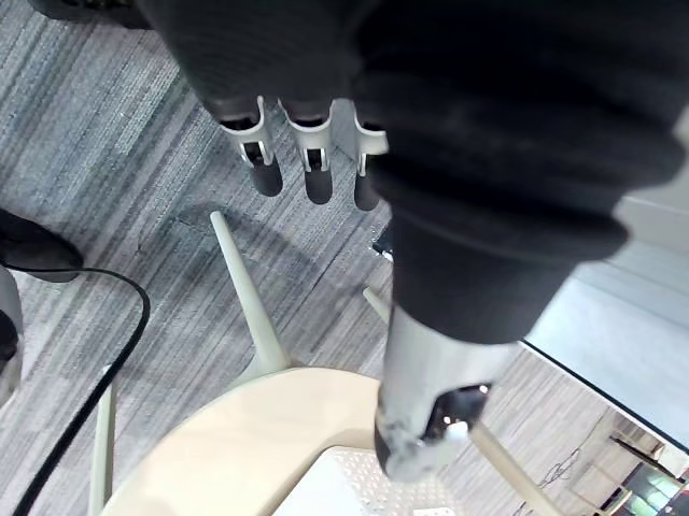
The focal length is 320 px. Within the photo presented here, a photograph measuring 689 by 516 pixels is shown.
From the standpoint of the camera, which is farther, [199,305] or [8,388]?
[199,305]

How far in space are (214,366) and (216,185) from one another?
370 mm

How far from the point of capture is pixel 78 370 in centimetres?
56.9

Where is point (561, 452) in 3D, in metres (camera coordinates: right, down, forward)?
(1.148, 1.020, 1.793)

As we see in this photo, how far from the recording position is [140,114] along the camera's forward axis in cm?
46.7

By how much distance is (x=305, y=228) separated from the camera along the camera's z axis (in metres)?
0.636

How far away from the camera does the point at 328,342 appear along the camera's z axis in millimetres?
768

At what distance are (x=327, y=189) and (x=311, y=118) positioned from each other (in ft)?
0.155

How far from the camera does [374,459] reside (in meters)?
0.313

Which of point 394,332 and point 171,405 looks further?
point 171,405

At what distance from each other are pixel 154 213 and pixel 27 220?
16.2 cm

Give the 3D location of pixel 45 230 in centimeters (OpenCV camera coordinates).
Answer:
(-45.2, -5.4, 47.8)

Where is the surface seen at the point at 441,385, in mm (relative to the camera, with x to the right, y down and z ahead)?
(18, 24, 66)

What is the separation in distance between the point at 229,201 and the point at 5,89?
0.985 ft

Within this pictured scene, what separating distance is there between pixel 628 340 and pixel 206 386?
71.2 cm

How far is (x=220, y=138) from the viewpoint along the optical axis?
514mm

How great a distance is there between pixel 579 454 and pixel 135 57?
264.0 centimetres

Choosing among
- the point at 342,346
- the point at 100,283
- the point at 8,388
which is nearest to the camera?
the point at 8,388

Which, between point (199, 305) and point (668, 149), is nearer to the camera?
point (668, 149)

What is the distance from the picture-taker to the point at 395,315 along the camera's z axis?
0.224ft

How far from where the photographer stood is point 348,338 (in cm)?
78.7

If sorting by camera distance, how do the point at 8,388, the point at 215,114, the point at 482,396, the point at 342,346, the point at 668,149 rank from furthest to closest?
the point at 342,346 > the point at 8,388 > the point at 215,114 > the point at 482,396 > the point at 668,149

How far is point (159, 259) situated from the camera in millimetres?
553
